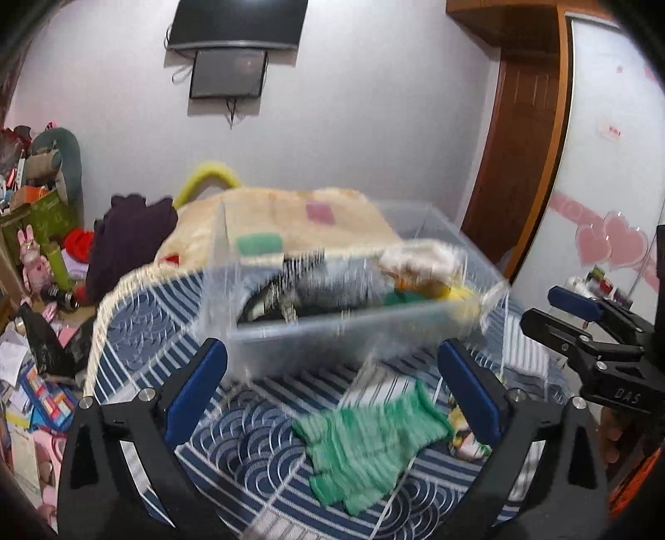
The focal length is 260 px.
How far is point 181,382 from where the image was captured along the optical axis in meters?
0.071

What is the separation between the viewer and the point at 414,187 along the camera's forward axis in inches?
74.59

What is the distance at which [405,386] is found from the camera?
0.635ft

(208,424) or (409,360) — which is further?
(409,360)

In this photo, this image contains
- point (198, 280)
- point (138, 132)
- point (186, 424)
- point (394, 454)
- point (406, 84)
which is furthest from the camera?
point (406, 84)

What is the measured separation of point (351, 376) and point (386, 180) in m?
1.782

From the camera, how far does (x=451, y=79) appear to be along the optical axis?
1.417 meters

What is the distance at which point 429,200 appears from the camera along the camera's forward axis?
6.660ft

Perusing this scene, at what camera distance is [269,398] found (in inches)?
6.73

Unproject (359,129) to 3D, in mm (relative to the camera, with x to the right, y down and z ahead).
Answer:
(174, -897, 1473)

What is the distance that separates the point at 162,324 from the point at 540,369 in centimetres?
41.4

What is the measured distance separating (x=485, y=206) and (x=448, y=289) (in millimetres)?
2172

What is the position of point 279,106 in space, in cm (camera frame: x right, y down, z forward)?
(-30.1, -92.6, 122.3)

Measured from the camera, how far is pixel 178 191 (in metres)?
1.271

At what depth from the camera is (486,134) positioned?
1.778 meters

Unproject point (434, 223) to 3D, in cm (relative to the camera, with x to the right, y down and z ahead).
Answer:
(12.8, -5.7, 29.9)

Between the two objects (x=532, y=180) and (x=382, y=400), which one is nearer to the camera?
(x=382, y=400)

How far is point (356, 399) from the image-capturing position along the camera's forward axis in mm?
182

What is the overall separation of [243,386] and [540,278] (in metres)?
1.437

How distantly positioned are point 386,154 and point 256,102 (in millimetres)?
944

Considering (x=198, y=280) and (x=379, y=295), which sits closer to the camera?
(x=379, y=295)

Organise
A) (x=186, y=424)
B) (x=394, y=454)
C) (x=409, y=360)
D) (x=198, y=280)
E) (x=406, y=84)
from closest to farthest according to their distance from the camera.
(x=186, y=424) → (x=394, y=454) → (x=409, y=360) → (x=198, y=280) → (x=406, y=84)

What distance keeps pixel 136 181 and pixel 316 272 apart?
155.6 cm
